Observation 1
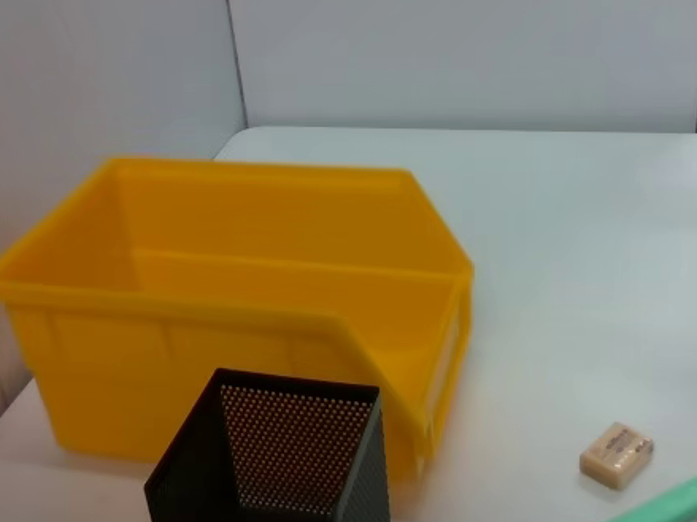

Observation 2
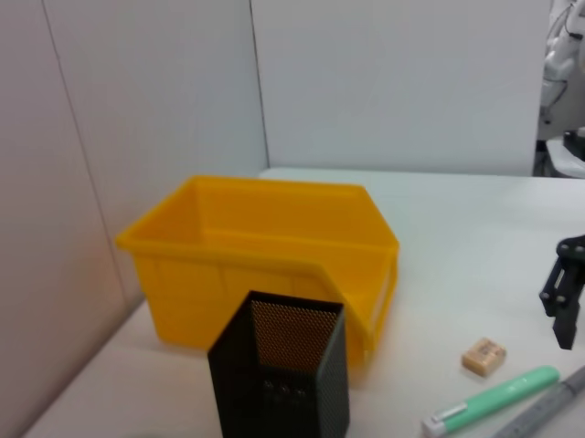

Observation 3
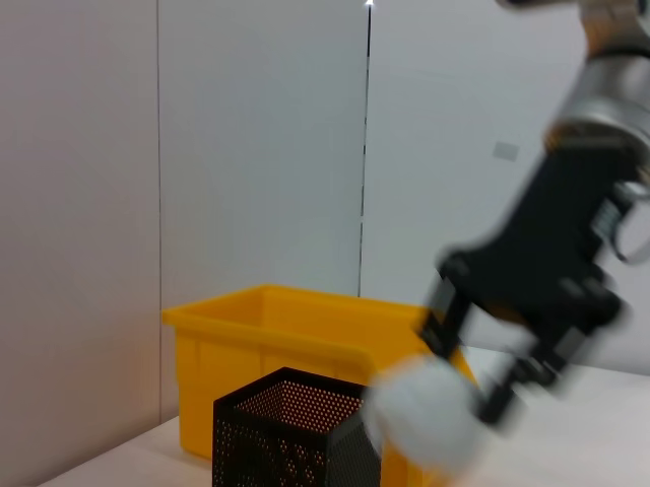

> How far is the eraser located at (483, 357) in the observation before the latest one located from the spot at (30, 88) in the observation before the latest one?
about 421 mm
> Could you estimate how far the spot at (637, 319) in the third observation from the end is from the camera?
about 588 mm
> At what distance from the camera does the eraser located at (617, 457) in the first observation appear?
about 474 mm
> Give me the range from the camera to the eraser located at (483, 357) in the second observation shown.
about 458 mm
